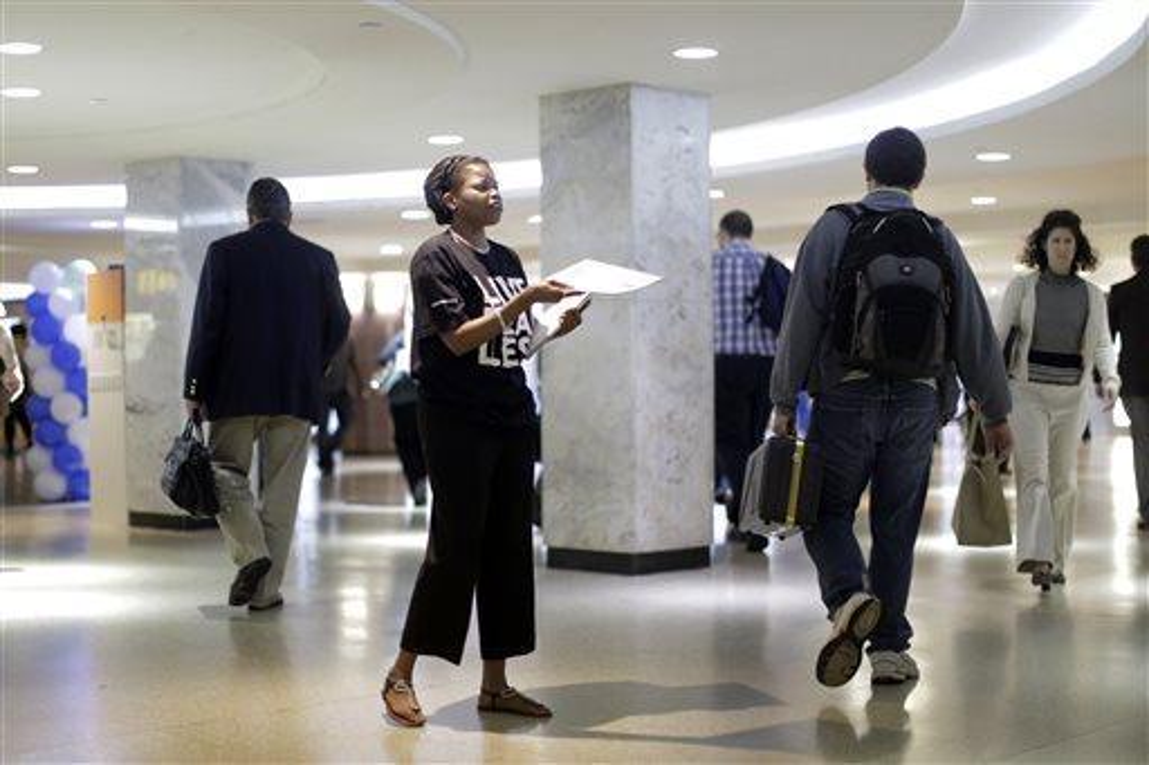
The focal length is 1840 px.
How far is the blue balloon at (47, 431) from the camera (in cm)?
1581.2
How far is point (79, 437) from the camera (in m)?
15.94
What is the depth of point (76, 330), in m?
16.17
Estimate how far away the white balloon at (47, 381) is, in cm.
1615.6
